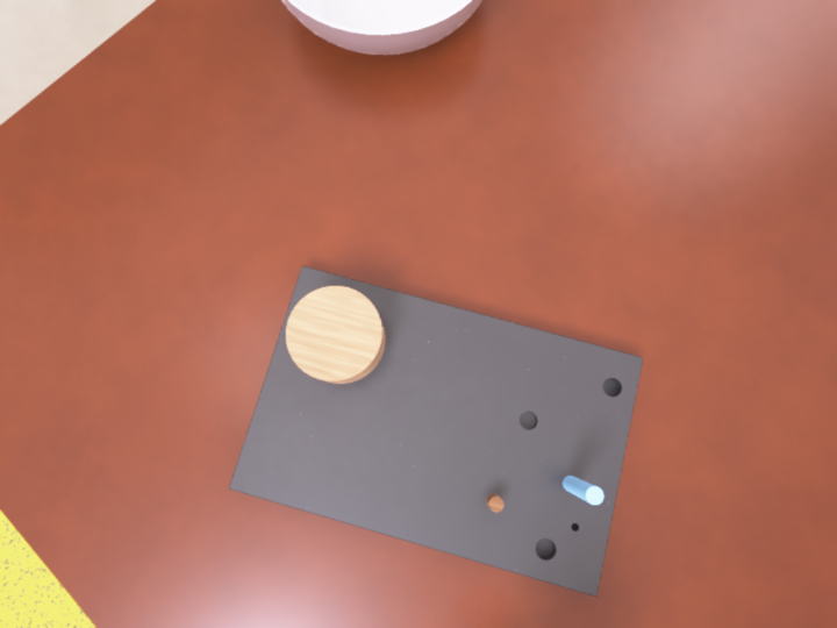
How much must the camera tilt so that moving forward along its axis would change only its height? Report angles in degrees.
~11°.

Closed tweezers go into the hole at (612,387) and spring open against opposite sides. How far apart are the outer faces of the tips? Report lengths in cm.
~1.1 centimetres.

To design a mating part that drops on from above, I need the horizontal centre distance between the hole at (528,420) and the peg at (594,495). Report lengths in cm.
~4.1 centimetres.

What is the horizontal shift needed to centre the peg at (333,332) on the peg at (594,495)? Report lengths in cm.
~15.4 centimetres.

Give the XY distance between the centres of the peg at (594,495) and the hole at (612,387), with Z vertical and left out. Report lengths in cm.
~6.0 centimetres.

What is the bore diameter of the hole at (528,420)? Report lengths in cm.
~1.0 centimetres.

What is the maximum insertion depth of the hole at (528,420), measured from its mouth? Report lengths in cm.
~0.5 centimetres.

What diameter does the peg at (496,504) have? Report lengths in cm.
~0.8 centimetres.

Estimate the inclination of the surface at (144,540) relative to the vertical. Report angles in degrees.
~90°.

